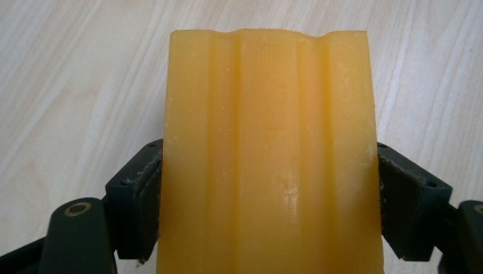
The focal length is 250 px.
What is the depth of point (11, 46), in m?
0.152
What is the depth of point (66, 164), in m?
0.136
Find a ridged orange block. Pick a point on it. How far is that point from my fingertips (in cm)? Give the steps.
Where the fingertips would meet: at (262, 153), depth ~ 11.4 cm
Ridged orange block: at (270, 191), depth ~ 7.5 cm
Ahead = object depth - fingertip depth = 7.5 - 11.4 = -3.9 cm
Right of the fingertips ~ -0.1 cm
Down from the fingertips ~ 0.9 cm
Total distance = sqrt(ahead**2 + right**2 + down**2) = sqrt((-3.9)**2 + (-0.1)**2 + 0.9**2) = 4.0 cm
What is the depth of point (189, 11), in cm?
14.9
